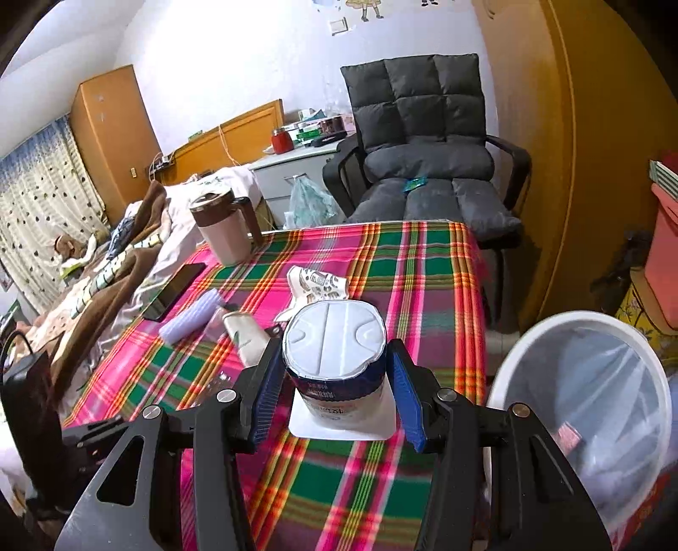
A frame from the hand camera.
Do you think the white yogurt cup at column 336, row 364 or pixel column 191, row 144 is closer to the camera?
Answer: the white yogurt cup at column 336, row 364
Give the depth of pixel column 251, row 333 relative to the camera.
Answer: 24.2 cm
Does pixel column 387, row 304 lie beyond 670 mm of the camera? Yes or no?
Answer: no
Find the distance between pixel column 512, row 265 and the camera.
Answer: 70.1 cm
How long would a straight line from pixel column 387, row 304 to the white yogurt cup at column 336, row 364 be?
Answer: 20.1 cm
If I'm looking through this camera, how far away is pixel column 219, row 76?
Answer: 115.2 cm
